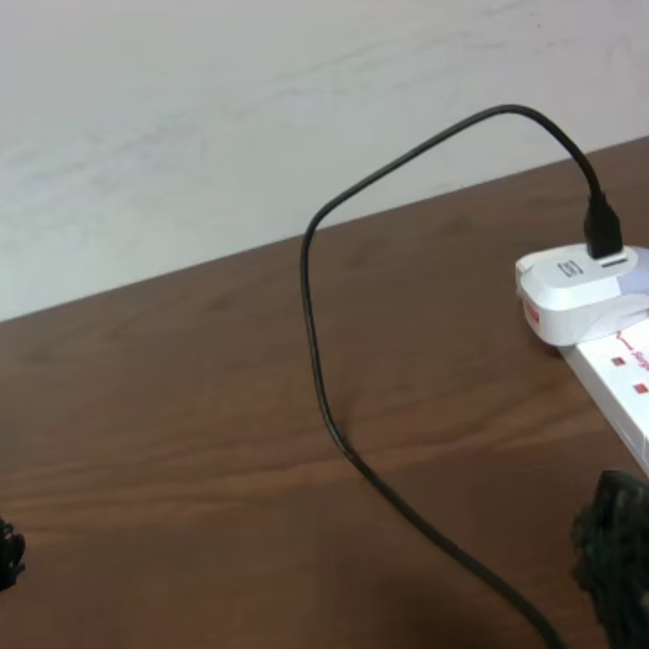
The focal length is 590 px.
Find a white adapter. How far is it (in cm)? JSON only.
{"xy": [586, 296], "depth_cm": 30.1}
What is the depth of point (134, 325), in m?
0.558
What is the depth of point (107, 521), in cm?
35.0
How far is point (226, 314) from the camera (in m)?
0.520
